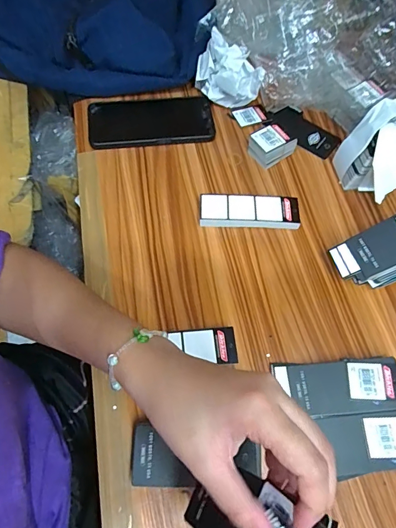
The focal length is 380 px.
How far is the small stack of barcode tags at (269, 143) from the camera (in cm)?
50.0
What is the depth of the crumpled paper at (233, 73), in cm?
51.3
